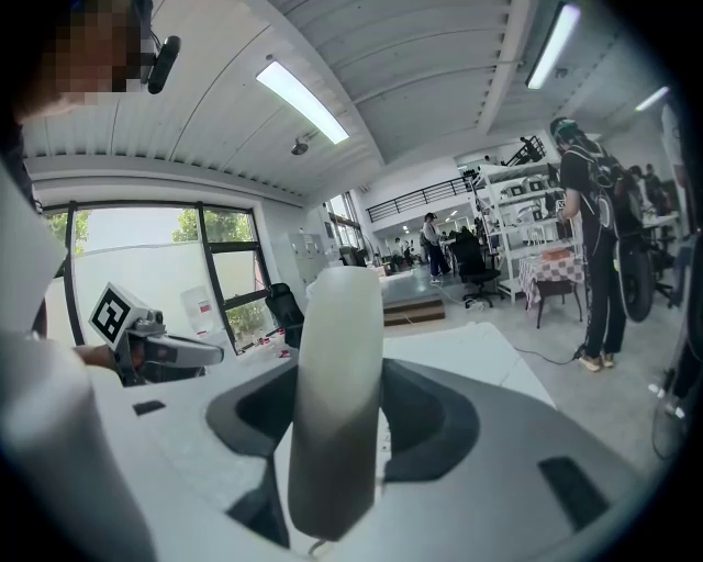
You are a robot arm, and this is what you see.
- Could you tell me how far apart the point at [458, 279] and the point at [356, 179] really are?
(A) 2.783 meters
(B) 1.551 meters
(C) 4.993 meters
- A
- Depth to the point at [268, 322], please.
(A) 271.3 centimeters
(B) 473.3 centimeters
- A
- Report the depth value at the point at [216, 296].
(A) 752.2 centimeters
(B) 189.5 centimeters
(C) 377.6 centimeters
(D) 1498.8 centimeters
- B
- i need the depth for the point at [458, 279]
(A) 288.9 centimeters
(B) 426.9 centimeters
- A
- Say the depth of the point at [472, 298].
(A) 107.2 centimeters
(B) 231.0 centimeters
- B
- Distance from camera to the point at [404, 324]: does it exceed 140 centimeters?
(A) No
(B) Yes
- B
